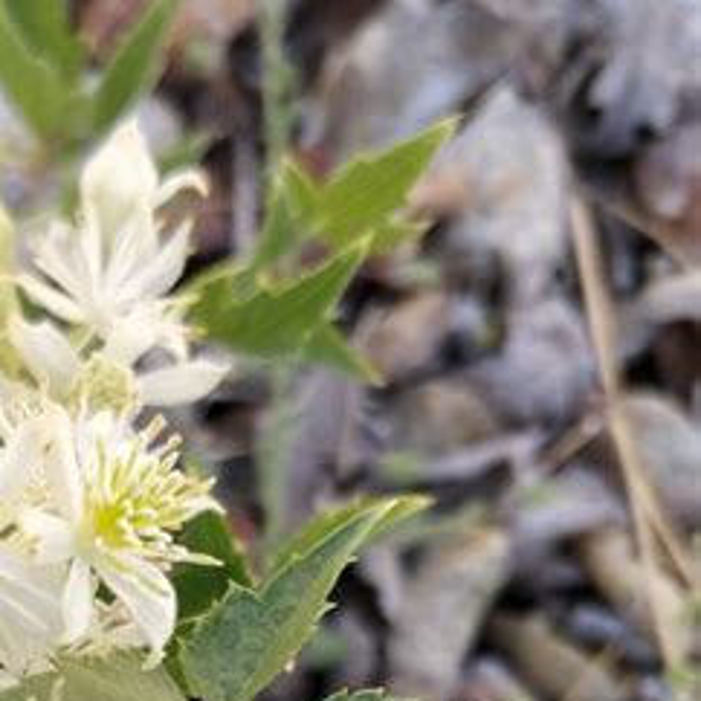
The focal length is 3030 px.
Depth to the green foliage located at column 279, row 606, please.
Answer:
~0.233 meters
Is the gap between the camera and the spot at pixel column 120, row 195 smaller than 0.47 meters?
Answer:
yes
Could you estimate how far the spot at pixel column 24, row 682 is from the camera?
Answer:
~0.237 meters
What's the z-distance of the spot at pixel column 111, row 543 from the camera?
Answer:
~0.236 meters
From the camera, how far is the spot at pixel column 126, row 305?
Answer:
~0.276 meters
